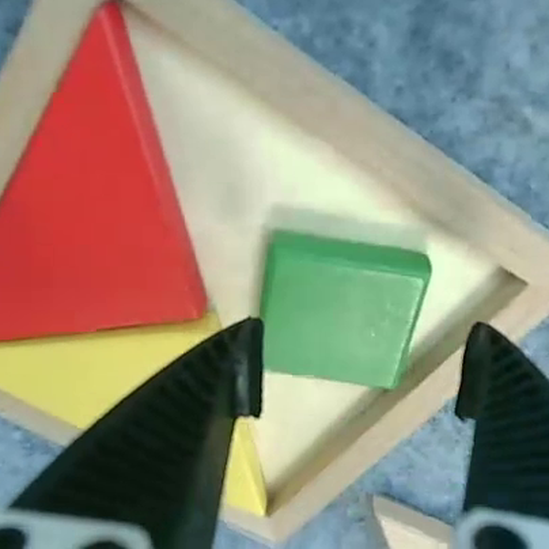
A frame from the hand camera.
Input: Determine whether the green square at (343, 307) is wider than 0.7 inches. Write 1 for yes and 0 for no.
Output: 1
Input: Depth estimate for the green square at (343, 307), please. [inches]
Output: Looks like 5.3 inches.
